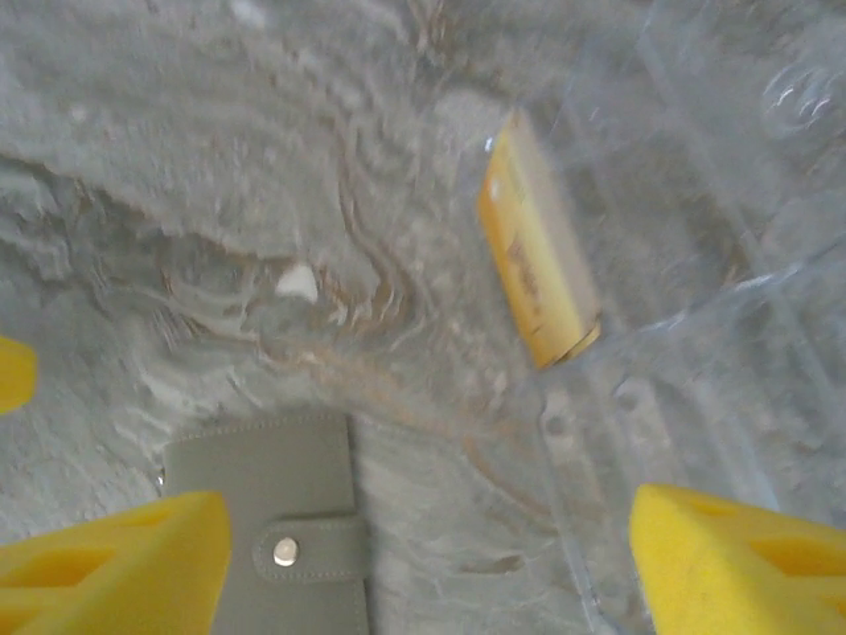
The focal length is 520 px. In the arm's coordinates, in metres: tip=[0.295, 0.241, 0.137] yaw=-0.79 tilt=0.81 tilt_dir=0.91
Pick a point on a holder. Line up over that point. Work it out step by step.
Holder: pixel (271, 496)
Going straight down, the gripper lands at: (470, 511)
Gap right in the image ≈ -0.083 m
Gap up in the image ≈ 0.007 m
Image right, in the arm's axes = (cos(yaw), sin(yaw)) = (cos(-0.79), sin(-0.79)) = (0.704, -0.710)
Image up, in the arm's axes = (-sin(yaw), cos(yaw)) = (0.710, 0.704)
Move = gap right · image right + gap up · image up = -0.083 · (0.704, -0.710) + 0.007 · (0.710, 0.704) = (-0.053, 0.064) m
New position = tip + move = (0.295, 0.241) + (-0.053, 0.064) = (0.242, 0.305) m
Distance to move = √((-0.053)² + 0.064²) = 0.083 m
Lined up before moving (within 0.02 m)? 0.083 ≥ 0.02, so no
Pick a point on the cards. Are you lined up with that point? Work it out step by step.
Cards: pixel (536, 271)
Going straight down, the gripper lands at: (470, 511)
Gap right in the image ≈ 0.030 m
Gap up in the image ≈ 0.083 m
Image right, in the arm's axes = (cos(yaw), sin(yaw)) = (cos(-0.79), sin(-0.79)) = (0.704, -0.710)
Image up, in the arm's axes = (-sin(yaw), cos(yaw)) = (0.710, 0.704)
Move = gap right · image right + gap up · image up = 0.030 · (0.704, -0.710) + 0.083 · (0.710, 0.704) = (0.080, 0.037) m
New position = tip + move = (0.295, 0.241) + (0.080, 0.037) = (0.375, 0.278) m
Distance to move = √(0.080² + 0.037²) = 0.088 m
Lined up (within 0.02 m)? 0.088 ≥ 0.02, so no
